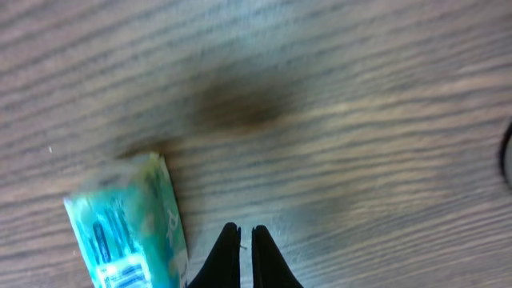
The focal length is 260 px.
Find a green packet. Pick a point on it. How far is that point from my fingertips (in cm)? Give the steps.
Where the fingertips would meet: at (253, 238), depth ≈ 9.5 cm
Green packet: at (122, 207), depth ≈ 9.7 cm
Forward = object depth - fingertip depth = 9.7 - 9.5 = 0.2 cm
Right of the fingertips ≈ -4.9 cm
Down from the fingertips ≈ -1.1 cm
Distance = √(forward² + right² + down²) = √(0.2² + (-4.9)² + (-1.1)²) = 5.0 cm
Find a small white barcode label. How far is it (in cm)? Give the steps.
Location: (125, 273)
Opposite edges: (98, 271), (148, 271)
Apparent size = 148 - 98 = 50 px
Real size ≈ 1.9 cm
Distance from the camera = focal length · real size / apparent size = 260 · 1.9 / 50 = 9.9 cm
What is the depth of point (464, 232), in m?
0.155
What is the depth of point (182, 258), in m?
0.135
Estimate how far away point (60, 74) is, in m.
0.126
